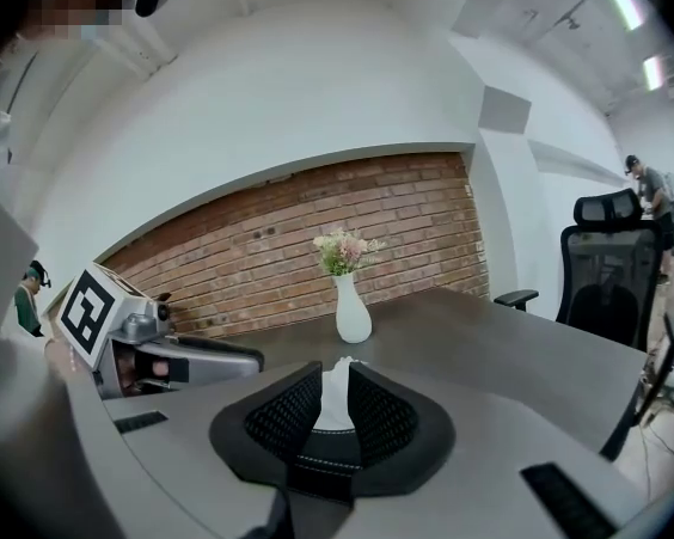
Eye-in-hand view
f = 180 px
### Camera-to-spot at x=430, y=124 range?
A) 947 millimeters B) 436 millimeters C) 643 millimeters
C)

### At what distance from the camera does the spot at x=239, y=130 appear?
A) 622 millimeters B) 1054 millimeters
A)

### Depth estimate for the spot at x=501, y=195, please.
A) 617 millimeters B) 361 millimeters C) 211 millimeters D) 1056 millimeters
A)

### Estimate depth: the spot at x=363, y=179.
A) 782 millimeters B) 4776 millimeters C) 2613 millimeters D) 1429 millimeters
A)

### what depth is the spot at x=208, y=126 at
A) 970 millimeters B) 612 millimeters C) 1537 millimeters
B)

